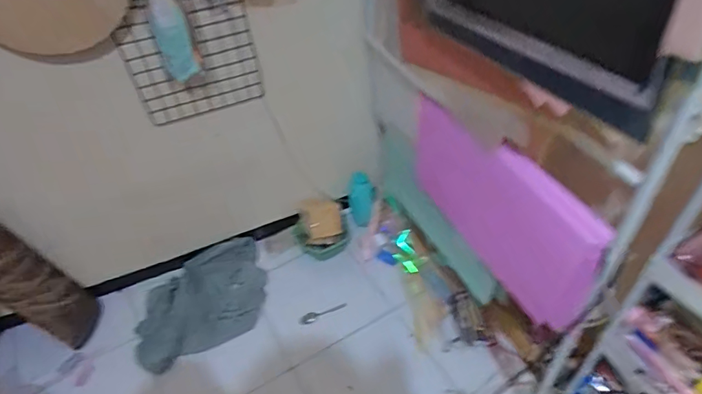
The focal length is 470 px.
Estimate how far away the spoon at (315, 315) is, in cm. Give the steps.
Edge pixels: (301, 324), (344, 303)
Physical size across the view: about 17.0 cm
Apparent size = sqrt((344 - 301)^2 + (324 - 303)^2) = 48 px
Distance from the camera = focal length * physical size / apparent size = 470 * 17.0 / 48 = 166.5 cm
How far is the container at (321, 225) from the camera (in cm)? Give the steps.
Edge pixels: (321, 197), (321, 260)
Physical size across the view: about 24.1 cm
Apparent size = 260 - 197 = 63 px
Distance from the camera = focal length * physical size / apparent size = 470 * 24.1 / 63 = 179.8 cm
